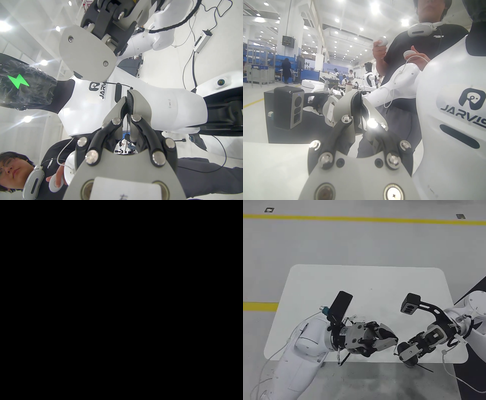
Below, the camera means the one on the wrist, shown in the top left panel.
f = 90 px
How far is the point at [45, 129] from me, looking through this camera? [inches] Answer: 143.6 inches
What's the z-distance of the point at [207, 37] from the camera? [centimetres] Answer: 108.1 centimetres
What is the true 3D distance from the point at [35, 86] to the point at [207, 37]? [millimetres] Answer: 1683 millimetres
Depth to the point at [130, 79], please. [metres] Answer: 0.349 metres
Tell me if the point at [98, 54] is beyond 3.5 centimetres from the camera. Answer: yep
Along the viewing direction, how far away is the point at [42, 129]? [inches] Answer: 138.8 inches
